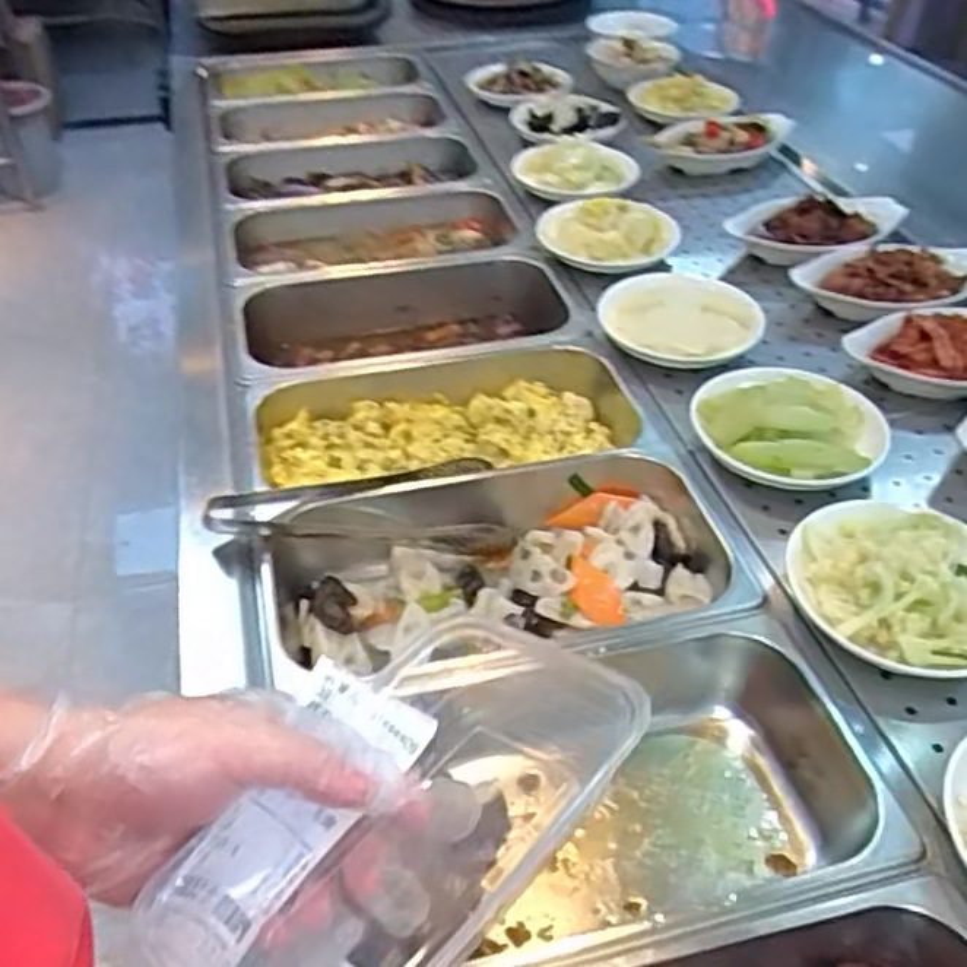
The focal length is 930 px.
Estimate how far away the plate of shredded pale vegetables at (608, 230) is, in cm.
96.9
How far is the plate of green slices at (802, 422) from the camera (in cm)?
72.6
